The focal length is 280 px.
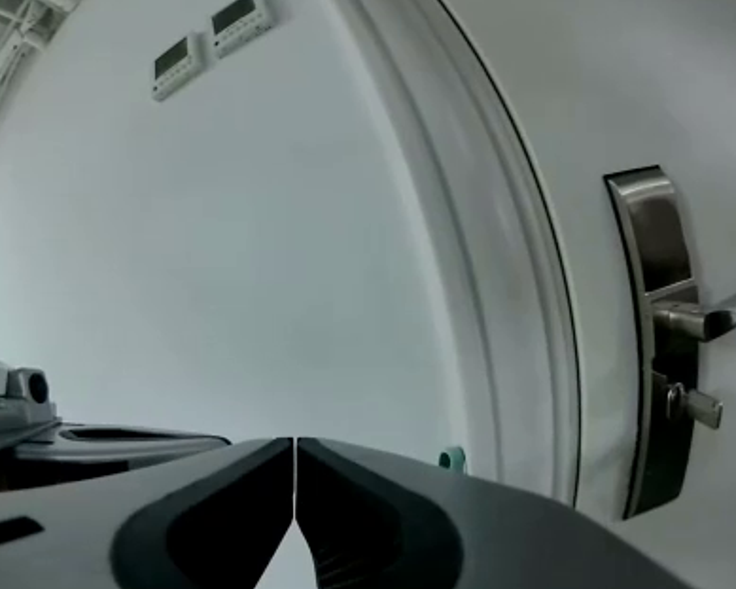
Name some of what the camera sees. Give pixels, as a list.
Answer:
- door (644, 86)

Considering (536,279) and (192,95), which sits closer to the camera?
(536,279)

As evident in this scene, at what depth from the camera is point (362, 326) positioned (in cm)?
25.4

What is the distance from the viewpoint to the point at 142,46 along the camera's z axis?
11.18 inches

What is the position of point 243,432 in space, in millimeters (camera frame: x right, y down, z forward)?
(-133, 157, 280)

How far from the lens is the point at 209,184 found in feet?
0.89

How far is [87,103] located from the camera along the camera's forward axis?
312 mm

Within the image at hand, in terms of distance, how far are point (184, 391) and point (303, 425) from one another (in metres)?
0.16

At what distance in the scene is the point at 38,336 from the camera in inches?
14.49

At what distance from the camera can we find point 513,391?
218mm

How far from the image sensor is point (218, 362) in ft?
0.92

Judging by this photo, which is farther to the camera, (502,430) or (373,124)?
(373,124)

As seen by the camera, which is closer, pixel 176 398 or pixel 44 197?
pixel 176 398

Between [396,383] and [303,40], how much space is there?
1.199 feet

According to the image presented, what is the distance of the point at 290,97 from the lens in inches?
9.91

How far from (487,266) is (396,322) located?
0.09 metres

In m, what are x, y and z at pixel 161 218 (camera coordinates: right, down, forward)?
(-0.250, -0.095, 0.286)

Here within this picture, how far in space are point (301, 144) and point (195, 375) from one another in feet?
0.93
